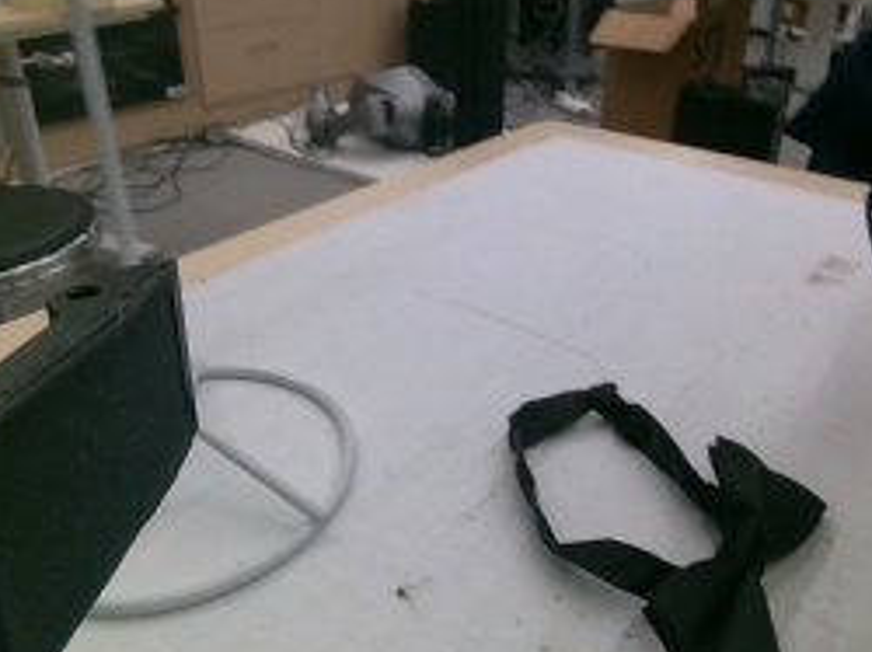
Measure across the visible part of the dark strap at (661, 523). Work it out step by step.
Physical size ≈ 11.2 cm
Edge pixels: (510, 423), (763, 591)
Size in the image = √((763 − 510)² + (591 − 423)²) = 304 px
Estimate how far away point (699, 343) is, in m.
0.396
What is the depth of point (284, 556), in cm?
26.2
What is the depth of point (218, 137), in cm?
278.9
